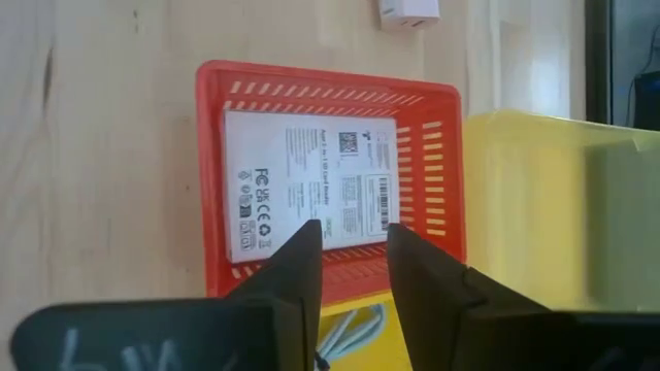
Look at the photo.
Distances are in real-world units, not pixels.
distance from pixel column 22, row 53 to pixel column 387, row 187? ~8.2 inches
What depth would a depth sensor at the camera report for pixel column 22, row 53? ~6.2 inches
what is distance between pixel column 456, row 141 and pixel column 512, row 330 ~6.9 inches
